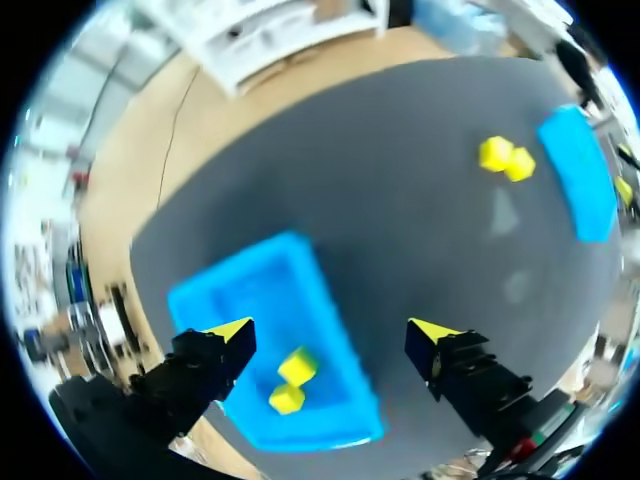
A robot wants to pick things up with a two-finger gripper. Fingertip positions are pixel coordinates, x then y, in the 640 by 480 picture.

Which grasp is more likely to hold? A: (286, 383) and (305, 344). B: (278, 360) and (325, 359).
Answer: B

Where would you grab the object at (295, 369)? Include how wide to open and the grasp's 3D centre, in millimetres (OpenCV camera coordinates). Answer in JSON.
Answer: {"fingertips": [[287, 335], [311, 386]], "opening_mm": 76, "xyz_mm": [-36, 140, 220]}

